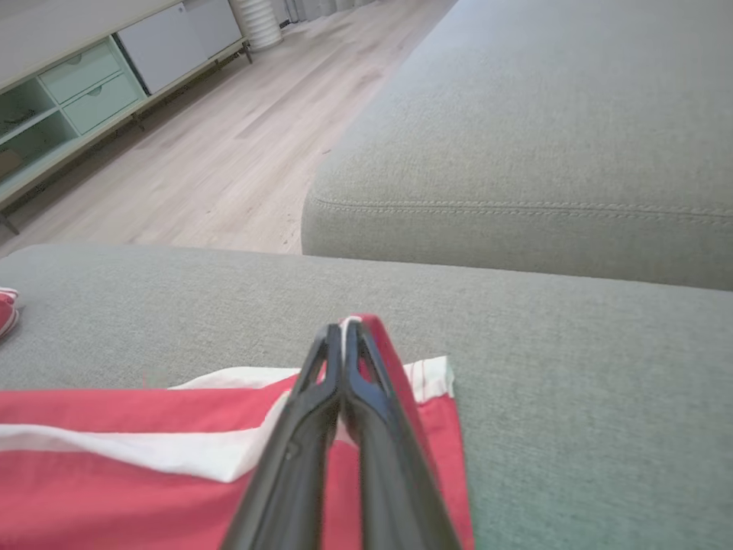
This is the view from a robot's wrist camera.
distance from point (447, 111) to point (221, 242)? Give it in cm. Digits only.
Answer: 83.3
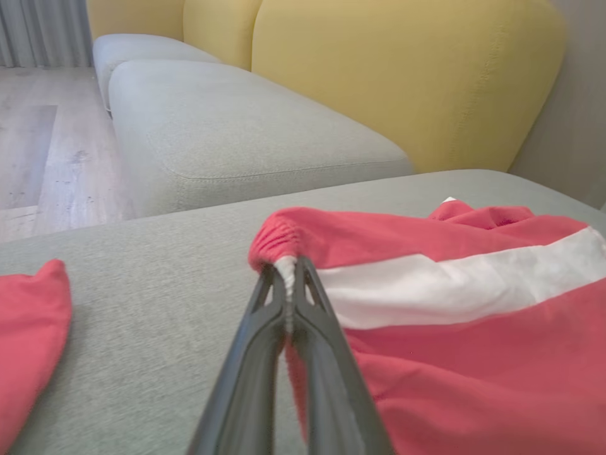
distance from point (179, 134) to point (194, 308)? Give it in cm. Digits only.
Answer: 45.4
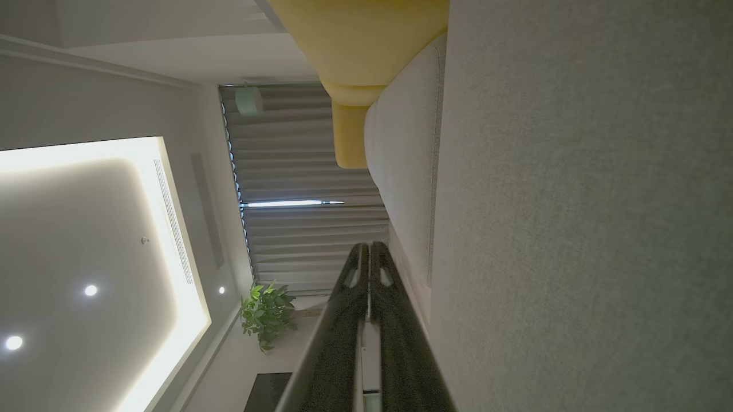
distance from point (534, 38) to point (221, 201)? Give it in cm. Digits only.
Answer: 416.2
